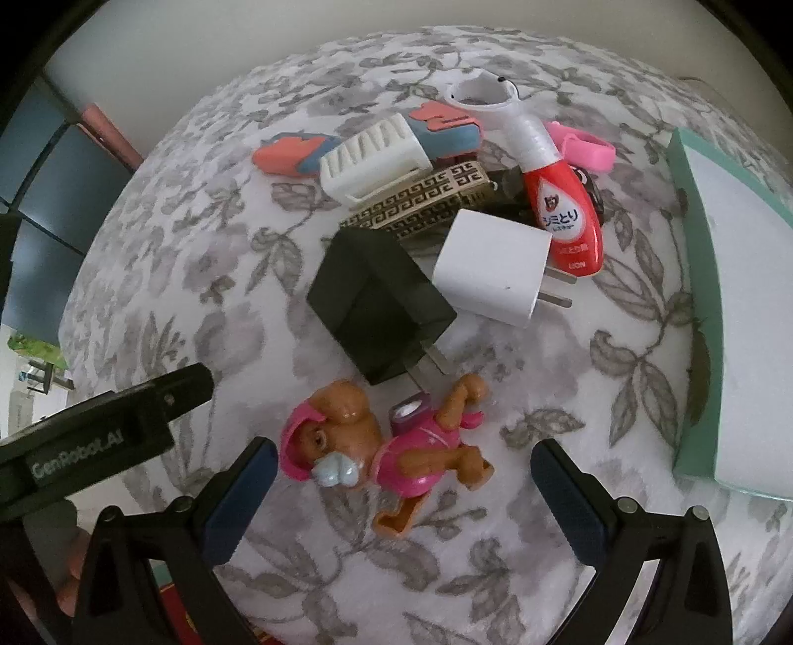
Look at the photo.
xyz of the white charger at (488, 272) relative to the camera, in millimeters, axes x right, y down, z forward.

(33, -29, 110)

